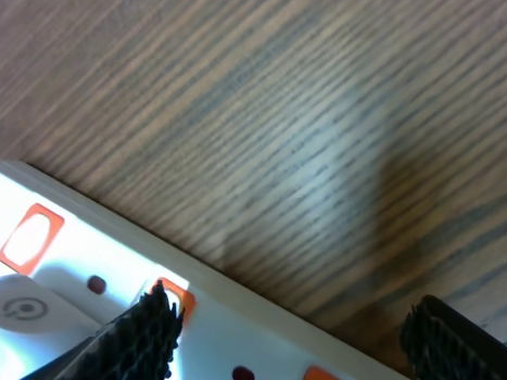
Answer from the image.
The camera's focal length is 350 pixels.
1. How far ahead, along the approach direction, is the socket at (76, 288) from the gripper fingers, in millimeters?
Something like 14 mm.
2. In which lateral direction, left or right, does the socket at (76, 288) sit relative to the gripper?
Left.
